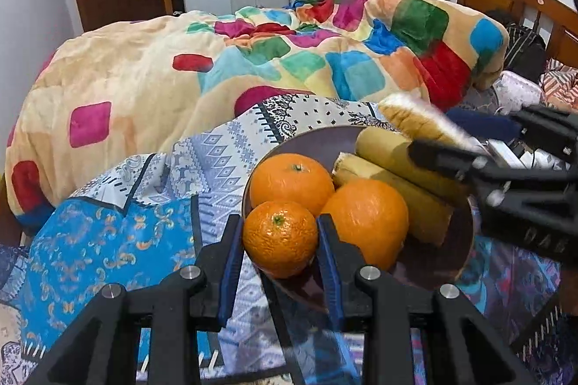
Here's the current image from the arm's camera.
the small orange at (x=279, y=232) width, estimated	32 millimeters
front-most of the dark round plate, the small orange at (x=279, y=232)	the small orange
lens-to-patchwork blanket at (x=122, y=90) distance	414 millimeters
